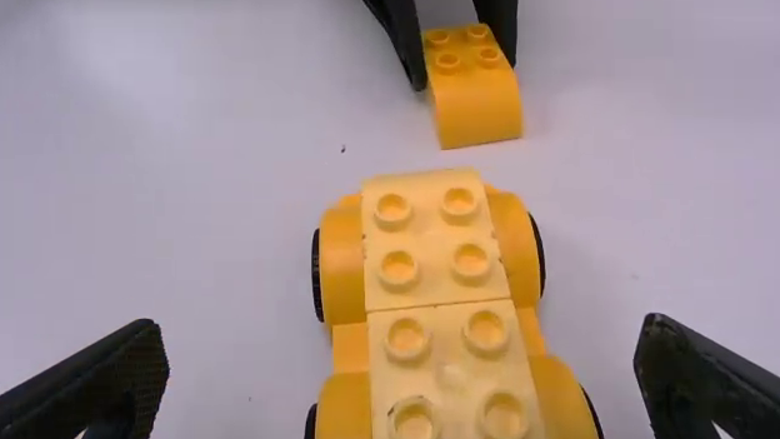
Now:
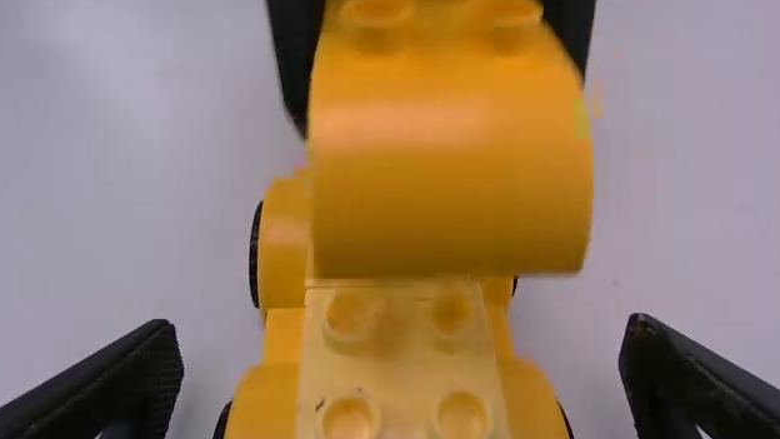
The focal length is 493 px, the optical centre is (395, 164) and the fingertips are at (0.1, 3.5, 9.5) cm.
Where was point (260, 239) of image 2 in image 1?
[321, 266]
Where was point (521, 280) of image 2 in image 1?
[547, 280]
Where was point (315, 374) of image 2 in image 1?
[384, 385]
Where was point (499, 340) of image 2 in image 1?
[530, 342]
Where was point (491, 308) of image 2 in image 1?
[522, 313]
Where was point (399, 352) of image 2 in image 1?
[449, 363]
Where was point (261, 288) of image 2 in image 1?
[326, 308]
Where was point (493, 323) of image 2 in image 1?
[524, 327]
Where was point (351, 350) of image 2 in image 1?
[411, 364]
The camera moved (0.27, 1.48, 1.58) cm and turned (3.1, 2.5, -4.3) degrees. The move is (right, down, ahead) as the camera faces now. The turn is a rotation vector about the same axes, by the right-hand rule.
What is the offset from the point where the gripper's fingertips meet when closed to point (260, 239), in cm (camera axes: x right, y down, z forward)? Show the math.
In image 1: (321, 266)
Lens distortion: small
With the camera's turn undone = (321, 266) rotated by (-3.1, -2.5, 4.3) degrees = (289, 288)
Disparity in y = 288 - 239 = 49 px
Pixels from centre = 288 - 164 = 124 px
Depth = (focal length * move down - pixels from centre * move ahead) / disparity = (493 * 1.48 - 124 * 1.58) / 49 = (729.64 - 195.92) / 49 = 533.72 / 49 = 10.9 cm
Right of the camera = (x - centre x) * depth / focal length = (260 - 395) * 10.9 / 493 = -3.0 cm
Down from the camera = (y - centre y) * depth / focal length = (239 - 164) * 10.9 / 493 = 1.7 cm
Offset = (right, down, depth) - fingertips = (-3.0, 1.7, 10.9) - (0.1, 3.5, 9.5) = (-3.1, -1.8, 1.4) cm
Would the fingertips close on that exact spot? no
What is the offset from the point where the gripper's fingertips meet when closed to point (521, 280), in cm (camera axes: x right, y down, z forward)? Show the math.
In image 1: (547, 280)
Lens distortion: small
With the camera's turn undone = (547, 280) rotated by (-3.1, -2.5, 4.3) degrees = (516, 317)
Disparity in y = 317 - 280 = 37 px
Pixels from centre = 317 - 164 = 153 px
Depth = (focal length * move down - pixels from centre * move ahead) / disparity = (493 * 1.48 - 153 * 1.58) / 37 = (729.64 - 241.74) / 37 = 487.9 / 37 = 13.2 cm
Right of the camera = (x - centre x) * depth / focal length = (521 - 395) * 13.2 / 493 = 3.4 cm
Down from the camera = (y - centre y) * depth / focal length = (280 - 164) * 13.2 / 493 = 3.1 cm
Offset = (right, down, depth) - fingertips = (3.4, 3.1, 13.2) - (0.1, 3.5, 9.5) = (3.3, -0.4, 3.7) cm
Would the fingertips close on that exact spot? no
